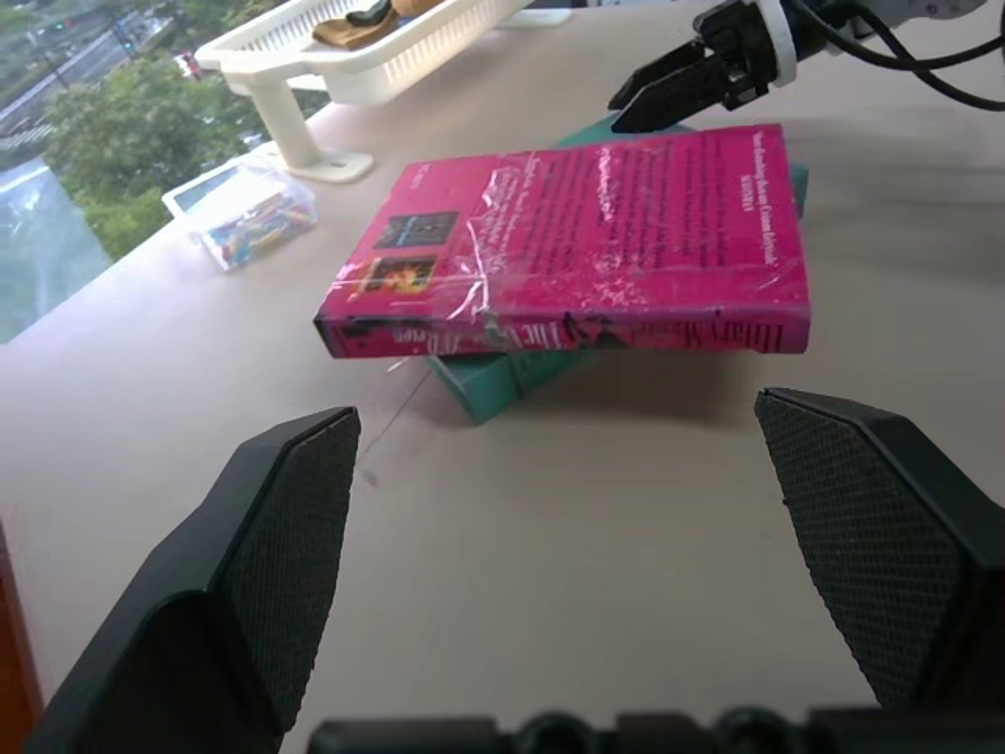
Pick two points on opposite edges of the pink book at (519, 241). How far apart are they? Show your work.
Real span: about 21.7 cm
Edges: (359, 244), (800, 238)
Apparent span = sqrt((800 - 359)^2 + (244 - 238)^2) = 441 px
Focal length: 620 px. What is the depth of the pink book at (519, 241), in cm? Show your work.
Distance = focal length * real span / apparent span = 620 * 21.7 / 441 = 30.5 cm
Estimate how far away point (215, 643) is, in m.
0.062
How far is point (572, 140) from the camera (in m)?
0.396
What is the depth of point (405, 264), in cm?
31.4
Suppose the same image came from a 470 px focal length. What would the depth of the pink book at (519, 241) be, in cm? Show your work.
Distance = focal length * real span / apparent span = 470 * 21.7 / 441 = 23.1 cm
